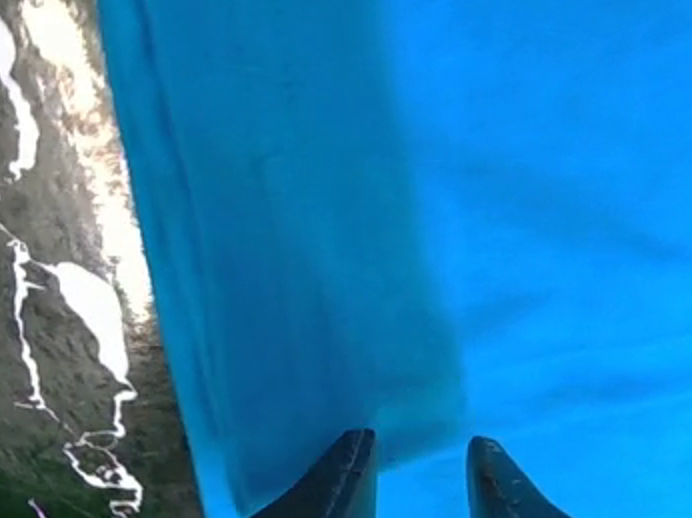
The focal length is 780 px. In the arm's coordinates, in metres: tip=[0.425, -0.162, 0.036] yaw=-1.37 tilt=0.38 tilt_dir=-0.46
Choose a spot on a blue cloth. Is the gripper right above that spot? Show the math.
Blue cloth: pixel (689, 165)
Where the gripper would land: (405, 407)
Offset right in the picture ≈ 0.053 m
Offset up in the picture ≈ 0.049 m
Picture right, in the arm's axes = (cos(yaw), sin(yaw)) = (cos(-1.37), sin(-1.37)) = (0.199, -0.980)
Picture up, in the arm's axes = (-sin(yaw), cos(yaw)) = (0.980, 0.199)
Move = offset right * picture right + offset up * picture up = 0.053 * (0.199, -0.980) + 0.049 * (0.980, 0.199) = (0.059, -0.042) m
New position = tip + move = (0.425, -0.162) + (0.059, -0.042) = (0.484, -0.204) m
Distance to move = sqrt(0.059^2 + (-0.042)^2) = 0.072 m
Lined up (within 0.02 m)? 0.072 >= 0.02, so no
